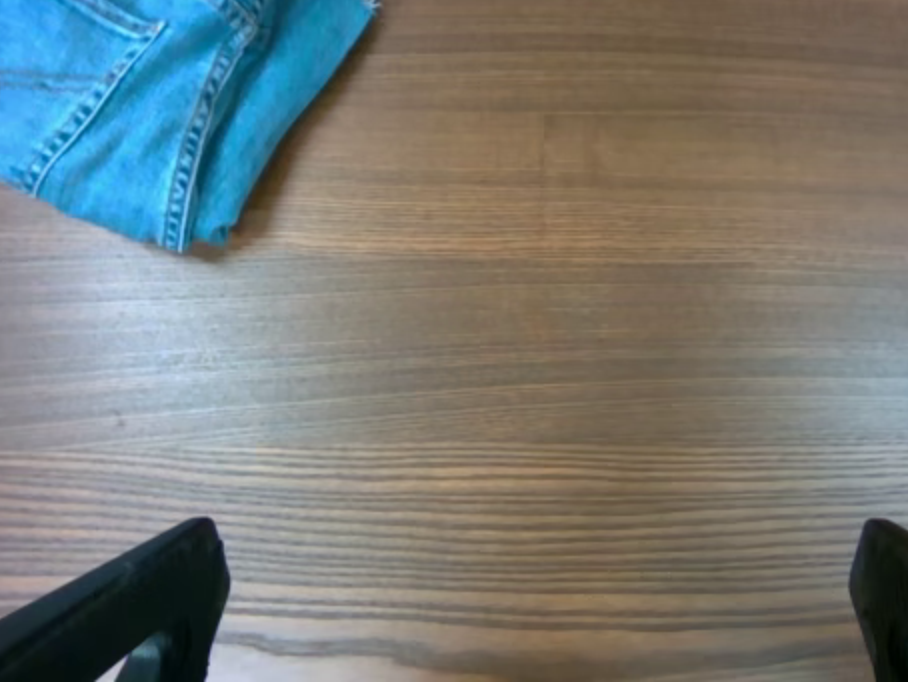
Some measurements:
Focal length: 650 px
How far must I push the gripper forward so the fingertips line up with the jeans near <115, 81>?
Roughly 29.0 cm.
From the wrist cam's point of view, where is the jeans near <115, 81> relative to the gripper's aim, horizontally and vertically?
Left: 22.8 cm and up: 3.8 cm.
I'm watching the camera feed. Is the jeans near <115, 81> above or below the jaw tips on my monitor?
Above.
